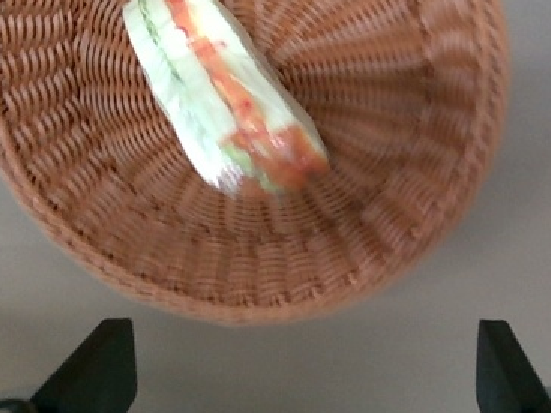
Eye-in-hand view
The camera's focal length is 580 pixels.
In an image editor, if I drag the gripper horizontally until it overlaps the sandwich, which direction, right or left, do I drag?
A: right B: left

B

Suppose the sandwich were carried across to the other side of the gripper. Would the gripper then be to the left of it, as the camera sees it?
A: no B: yes

B

